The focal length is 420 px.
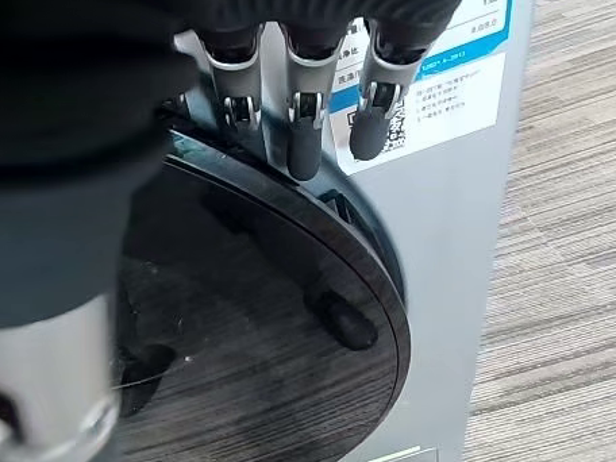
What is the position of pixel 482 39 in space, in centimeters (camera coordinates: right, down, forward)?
(6.6, -7.3, 17.2)

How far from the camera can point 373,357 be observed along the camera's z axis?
23.3 centimetres

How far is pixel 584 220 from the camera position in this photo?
706 mm

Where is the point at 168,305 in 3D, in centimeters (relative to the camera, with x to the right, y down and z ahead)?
(-6.9, 3.7, 20.4)

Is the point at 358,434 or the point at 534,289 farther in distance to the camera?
the point at 534,289

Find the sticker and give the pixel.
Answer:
(453, 66)

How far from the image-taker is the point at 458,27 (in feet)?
0.545

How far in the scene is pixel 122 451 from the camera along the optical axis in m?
0.297

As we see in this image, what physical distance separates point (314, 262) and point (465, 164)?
0.090 metres

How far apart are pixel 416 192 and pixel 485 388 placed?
454 millimetres

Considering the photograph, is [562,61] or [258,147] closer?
[258,147]

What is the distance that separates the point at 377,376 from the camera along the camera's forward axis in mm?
250

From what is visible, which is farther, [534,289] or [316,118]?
[534,289]

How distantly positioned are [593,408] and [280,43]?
580 mm

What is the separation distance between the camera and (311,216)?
159mm

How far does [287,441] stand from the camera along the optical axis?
0.323 m

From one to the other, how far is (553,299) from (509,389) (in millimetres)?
154

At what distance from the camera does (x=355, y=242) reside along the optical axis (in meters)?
0.172
